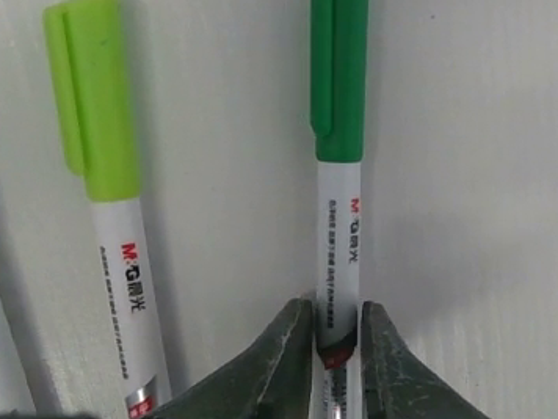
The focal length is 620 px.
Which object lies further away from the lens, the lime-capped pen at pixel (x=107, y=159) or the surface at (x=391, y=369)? lime-capped pen at pixel (x=107, y=159)
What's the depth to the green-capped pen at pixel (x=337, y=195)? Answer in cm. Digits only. 14.1
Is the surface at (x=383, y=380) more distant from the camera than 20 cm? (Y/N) N
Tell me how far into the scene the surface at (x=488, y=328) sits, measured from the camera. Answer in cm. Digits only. 15.8
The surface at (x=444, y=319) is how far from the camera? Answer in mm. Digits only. 156
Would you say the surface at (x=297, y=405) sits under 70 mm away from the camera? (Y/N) N
